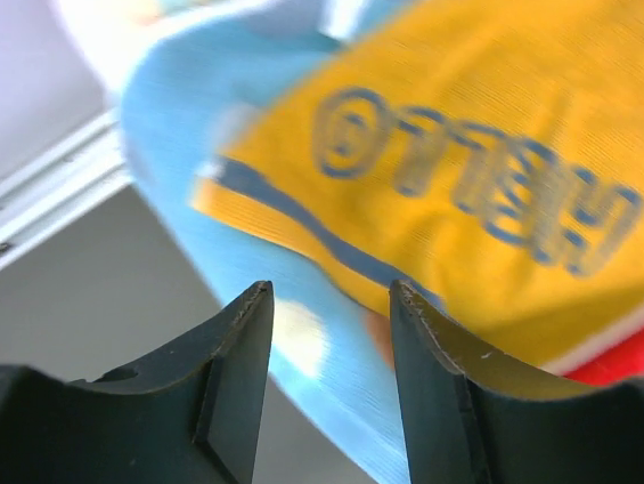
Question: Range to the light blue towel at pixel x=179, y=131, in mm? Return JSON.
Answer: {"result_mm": 194}

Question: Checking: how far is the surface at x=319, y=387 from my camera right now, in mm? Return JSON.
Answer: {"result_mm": 194}

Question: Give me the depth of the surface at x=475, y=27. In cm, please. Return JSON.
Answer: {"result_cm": 20.7}

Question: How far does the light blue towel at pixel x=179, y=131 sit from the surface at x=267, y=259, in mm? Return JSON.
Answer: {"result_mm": 68}

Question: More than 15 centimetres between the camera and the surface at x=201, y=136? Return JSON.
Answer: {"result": true}

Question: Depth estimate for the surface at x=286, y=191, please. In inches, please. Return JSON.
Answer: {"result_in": 8.0}

